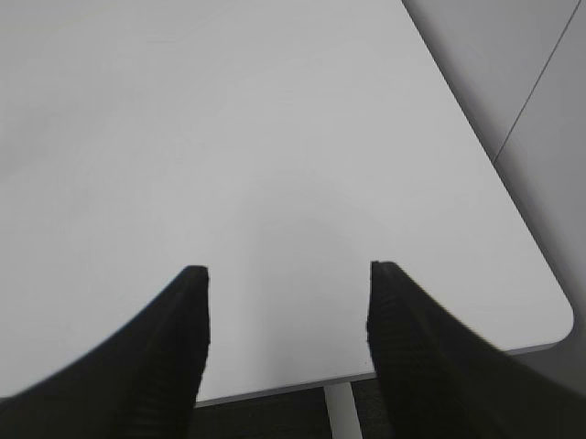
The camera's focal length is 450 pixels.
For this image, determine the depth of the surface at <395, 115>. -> About 0.502 meters
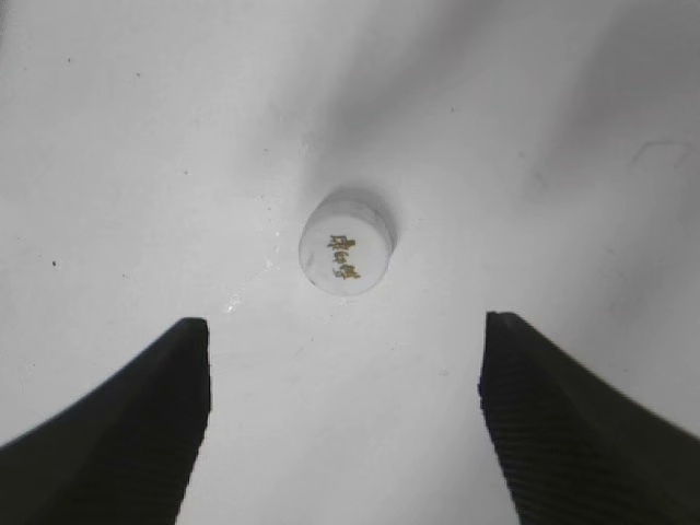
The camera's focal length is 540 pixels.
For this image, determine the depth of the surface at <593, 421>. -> About 0.077 meters
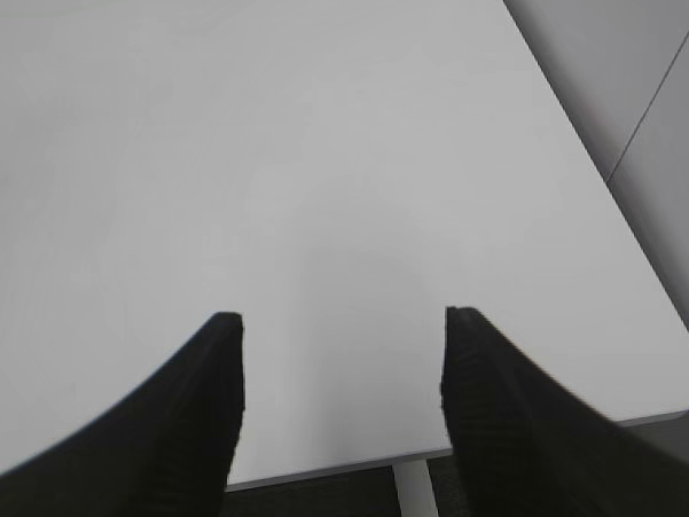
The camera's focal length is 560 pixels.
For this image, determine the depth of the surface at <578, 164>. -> About 0.464 meters
